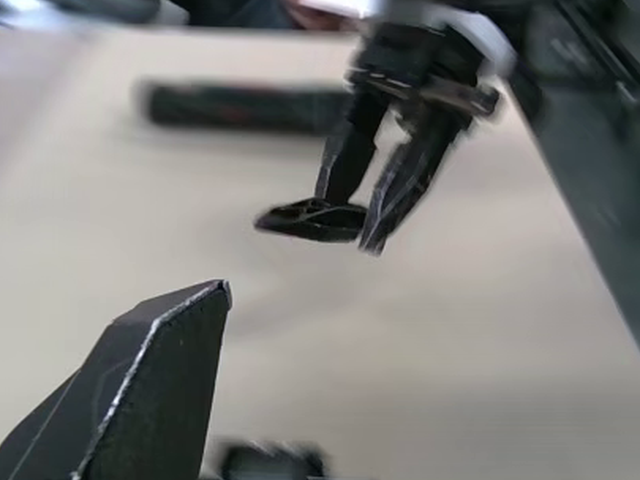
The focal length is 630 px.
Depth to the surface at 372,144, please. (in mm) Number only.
313
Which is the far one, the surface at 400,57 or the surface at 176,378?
surface at 400,57
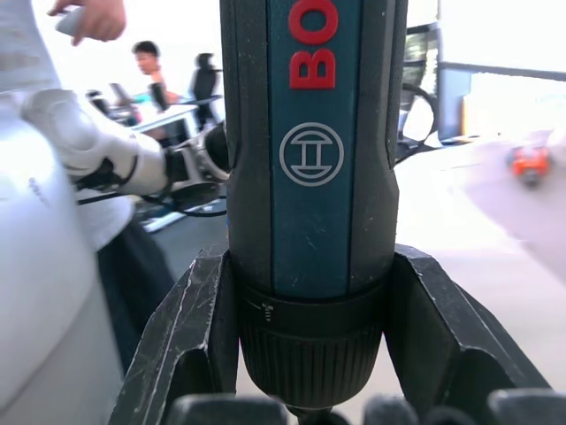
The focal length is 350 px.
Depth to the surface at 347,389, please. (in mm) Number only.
85
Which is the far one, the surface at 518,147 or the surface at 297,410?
surface at 518,147
